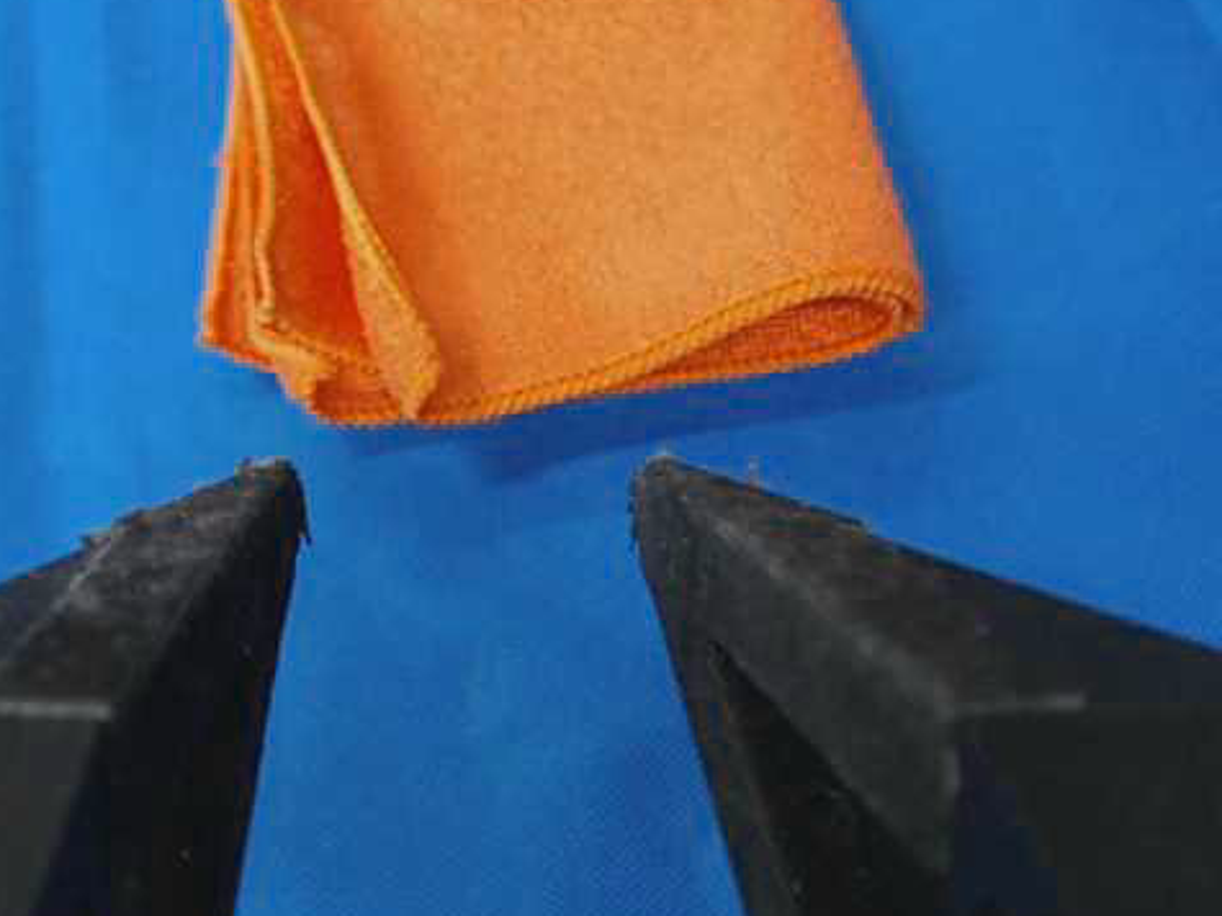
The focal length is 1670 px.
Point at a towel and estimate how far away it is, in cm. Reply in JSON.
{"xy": [549, 155], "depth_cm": 36.5}
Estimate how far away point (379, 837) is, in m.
0.298
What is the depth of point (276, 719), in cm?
31.3
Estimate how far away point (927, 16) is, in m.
0.392
